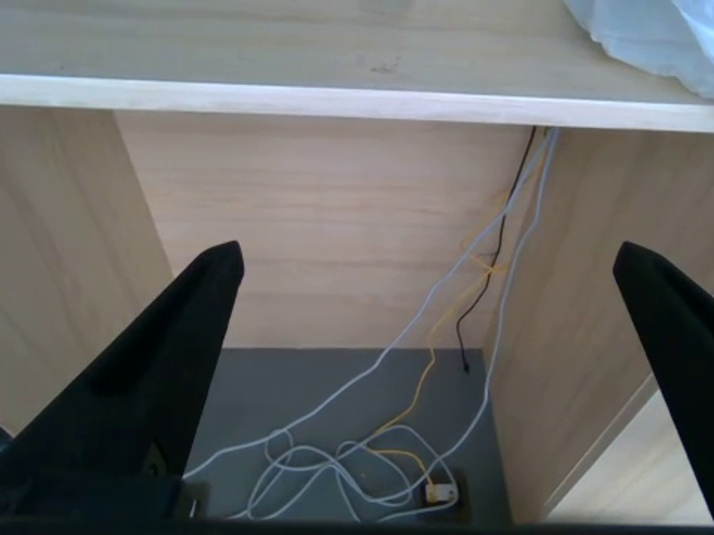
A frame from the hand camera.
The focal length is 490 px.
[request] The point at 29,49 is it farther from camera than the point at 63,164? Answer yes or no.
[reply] no
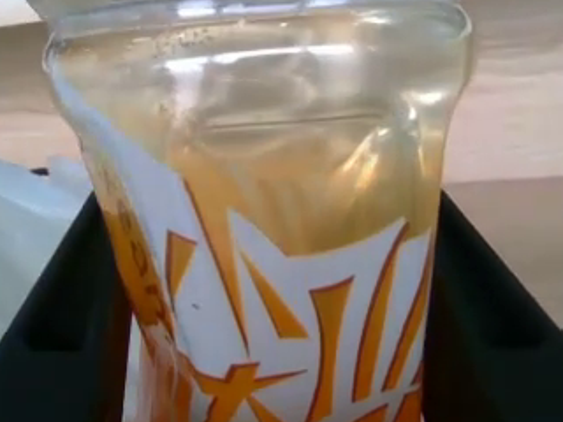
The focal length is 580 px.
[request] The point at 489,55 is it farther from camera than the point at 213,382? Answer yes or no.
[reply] yes
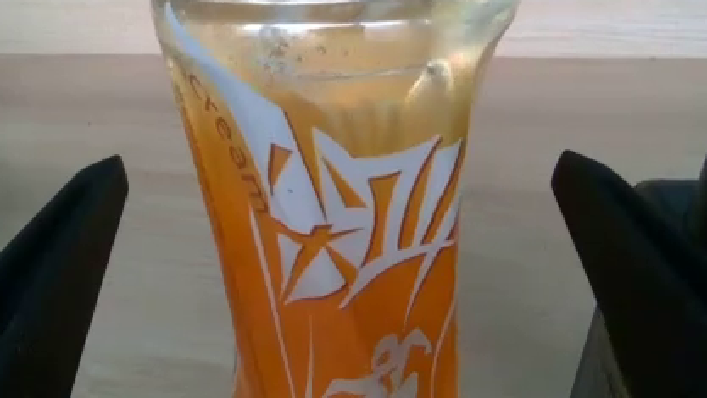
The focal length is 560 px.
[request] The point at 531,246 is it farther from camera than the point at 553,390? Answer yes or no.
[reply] yes
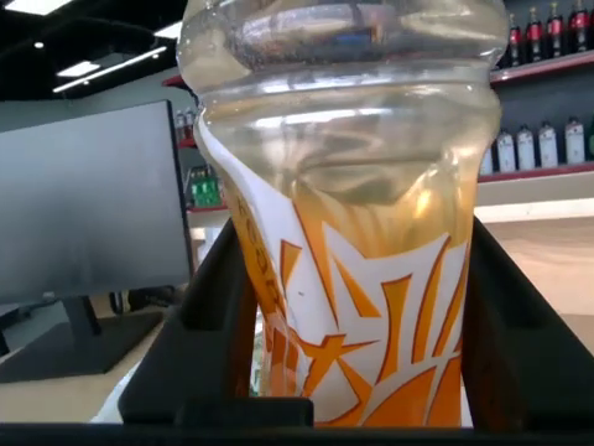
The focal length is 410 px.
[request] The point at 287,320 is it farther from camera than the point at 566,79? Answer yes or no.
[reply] no
